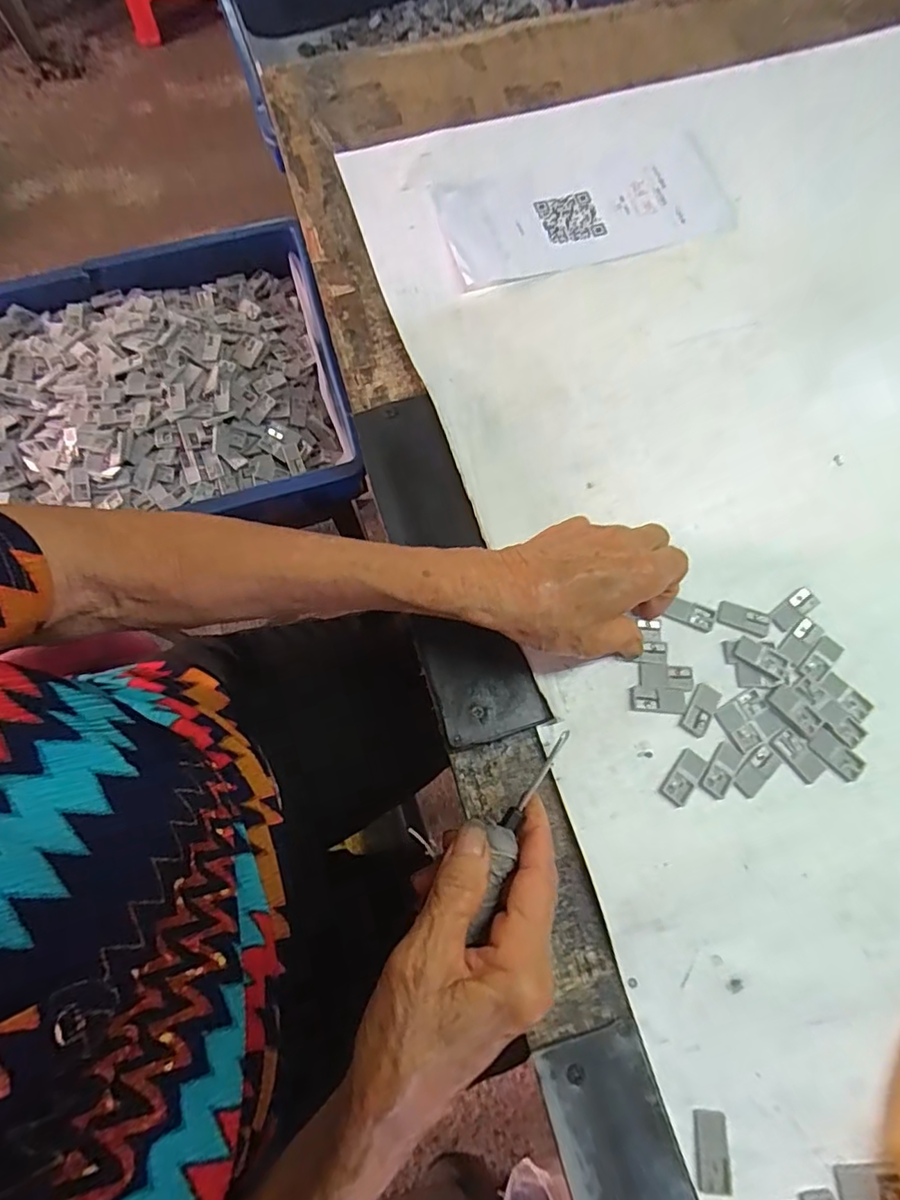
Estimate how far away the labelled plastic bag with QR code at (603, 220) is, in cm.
40.3
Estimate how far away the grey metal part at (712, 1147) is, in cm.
25.0
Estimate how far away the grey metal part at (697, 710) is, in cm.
30.2
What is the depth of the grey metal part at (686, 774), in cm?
29.1
